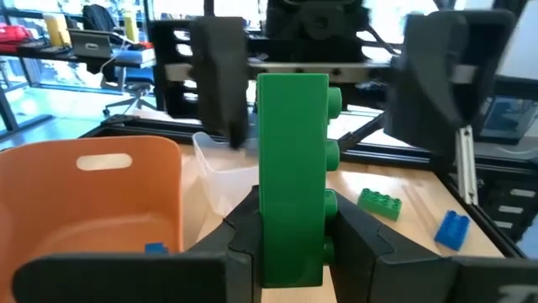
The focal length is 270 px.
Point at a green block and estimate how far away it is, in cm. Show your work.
Pixel: (292, 168)
Endpoints: (299, 74), (299, 286)
Size in the image = 286 − 74 = 212 px
True size ≈ 6.5 cm
Depth = focal length × true size ÷ size in the image = 270 × 6.5 ÷ 212 = 8.3 cm
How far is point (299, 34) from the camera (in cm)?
17.7
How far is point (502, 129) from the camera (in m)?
2.955
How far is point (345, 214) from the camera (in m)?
0.080
